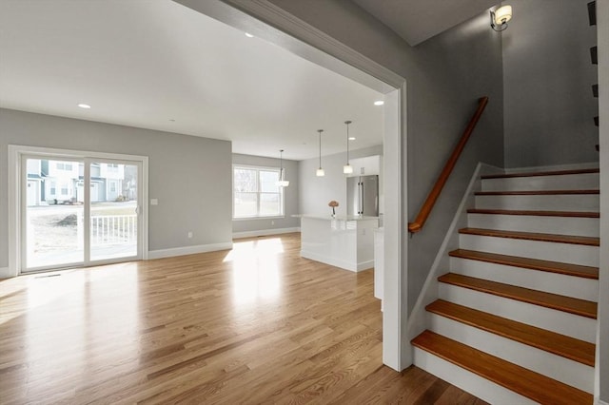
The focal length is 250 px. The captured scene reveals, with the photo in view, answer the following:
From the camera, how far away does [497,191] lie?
2865 mm

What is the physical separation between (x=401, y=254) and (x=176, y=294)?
301 cm

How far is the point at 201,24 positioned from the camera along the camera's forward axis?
212cm

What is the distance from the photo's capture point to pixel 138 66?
109 inches

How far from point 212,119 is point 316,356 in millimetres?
4200

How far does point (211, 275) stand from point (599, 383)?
14.1 ft

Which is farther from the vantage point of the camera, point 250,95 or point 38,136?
point 38,136

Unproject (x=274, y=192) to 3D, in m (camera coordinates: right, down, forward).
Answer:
(-1.09, -0.36, 9.27)

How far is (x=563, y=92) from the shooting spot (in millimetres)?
3352

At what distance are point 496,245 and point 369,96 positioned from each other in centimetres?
248

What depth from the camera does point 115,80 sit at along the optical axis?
3104 mm

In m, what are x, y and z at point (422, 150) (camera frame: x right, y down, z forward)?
(0.98, -0.43, 2.10)

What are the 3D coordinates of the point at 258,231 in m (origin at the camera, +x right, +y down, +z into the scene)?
(-1.58, 1.00, 8.72)

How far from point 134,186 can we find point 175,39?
12.9 feet

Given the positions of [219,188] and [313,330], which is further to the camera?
[219,188]

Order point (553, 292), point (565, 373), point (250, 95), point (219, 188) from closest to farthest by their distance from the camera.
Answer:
point (565, 373), point (553, 292), point (250, 95), point (219, 188)

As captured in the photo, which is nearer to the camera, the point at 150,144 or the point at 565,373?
the point at 565,373

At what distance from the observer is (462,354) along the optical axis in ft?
5.79

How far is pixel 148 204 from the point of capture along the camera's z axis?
17.5 feet

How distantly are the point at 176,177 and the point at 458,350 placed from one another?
19.0 feet

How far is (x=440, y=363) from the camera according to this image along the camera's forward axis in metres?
1.81

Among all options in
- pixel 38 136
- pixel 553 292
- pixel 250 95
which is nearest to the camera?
pixel 553 292

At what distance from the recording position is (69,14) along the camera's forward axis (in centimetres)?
202
